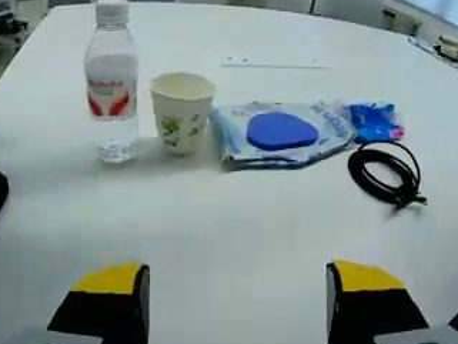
Grasp planning: width of the paper cup at (181, 112), in cm? No need to be exact. Return JSON.
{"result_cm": 6}
Along its longest axis, how long is the paper cup at (181, 112), in cm? No need to be exact. Return JSON.
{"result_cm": 10}
For the paper cup at (181, 112) and the round white table at (244, 251), whose distance to the camera is larger? Return JSON.
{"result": "paper cup"}
Depth-wise, the thin white strip at (268, 60) or the small blue packet at (375, 123): which comes first? Return JSON.
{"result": "small blue packet"}
Estimate the distance that separates the thin white strip at (268, 60) and the small blue packet at (375, 123). Measure in cm. No need to be exact. Return JSON.
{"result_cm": 29}
